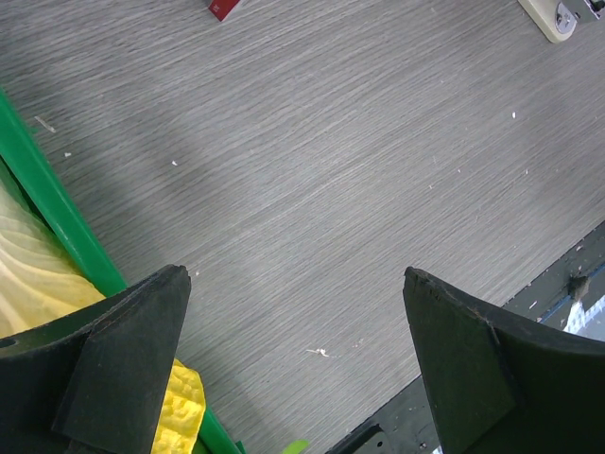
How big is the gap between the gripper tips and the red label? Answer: 6.4 inches
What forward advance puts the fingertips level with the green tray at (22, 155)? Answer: 1.3 inches
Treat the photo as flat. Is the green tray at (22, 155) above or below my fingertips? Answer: above
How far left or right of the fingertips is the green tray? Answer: 4.2 inches to the left
